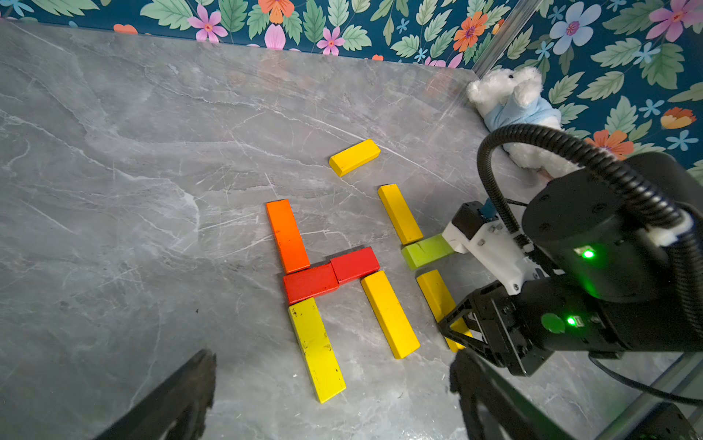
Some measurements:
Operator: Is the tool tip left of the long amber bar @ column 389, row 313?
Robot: yes
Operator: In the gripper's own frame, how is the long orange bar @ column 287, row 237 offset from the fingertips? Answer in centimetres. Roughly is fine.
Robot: left: 6 centimetres; down: 6 centimetres; forward: 19 centimetres
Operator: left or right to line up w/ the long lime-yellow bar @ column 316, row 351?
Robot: left
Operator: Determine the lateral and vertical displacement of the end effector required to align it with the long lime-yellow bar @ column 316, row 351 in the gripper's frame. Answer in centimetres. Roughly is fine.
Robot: left: 2 centimetres; down: 13 centimetres
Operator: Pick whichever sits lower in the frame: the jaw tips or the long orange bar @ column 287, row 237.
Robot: the jaw tips
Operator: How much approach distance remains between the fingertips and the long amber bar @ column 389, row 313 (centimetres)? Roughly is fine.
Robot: 15 centimetres
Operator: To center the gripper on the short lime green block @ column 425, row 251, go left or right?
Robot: right
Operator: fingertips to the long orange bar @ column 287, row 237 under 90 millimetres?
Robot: no
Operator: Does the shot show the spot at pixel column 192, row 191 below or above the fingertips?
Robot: above
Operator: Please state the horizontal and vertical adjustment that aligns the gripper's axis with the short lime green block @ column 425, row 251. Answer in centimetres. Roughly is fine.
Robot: right: 12 centimetres; down: 10 centimetres
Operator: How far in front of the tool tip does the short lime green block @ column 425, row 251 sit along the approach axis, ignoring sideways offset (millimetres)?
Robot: 227 millimetres
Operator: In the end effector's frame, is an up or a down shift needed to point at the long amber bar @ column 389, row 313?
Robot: down
